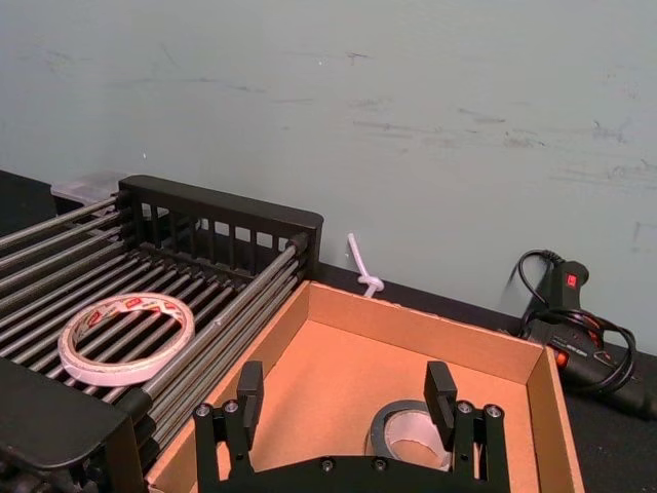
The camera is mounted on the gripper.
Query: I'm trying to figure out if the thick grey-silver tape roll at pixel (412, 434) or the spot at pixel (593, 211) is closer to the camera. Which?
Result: thick grey-silver tape roll at pixel (412, 434)
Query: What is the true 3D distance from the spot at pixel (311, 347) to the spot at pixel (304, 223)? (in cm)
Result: 10.5
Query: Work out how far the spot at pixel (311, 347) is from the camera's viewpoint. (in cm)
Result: 33.8
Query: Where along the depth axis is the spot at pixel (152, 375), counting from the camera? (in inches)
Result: 10.7
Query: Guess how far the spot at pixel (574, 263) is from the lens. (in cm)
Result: 36.4
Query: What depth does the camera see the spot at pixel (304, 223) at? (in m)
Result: 0.347
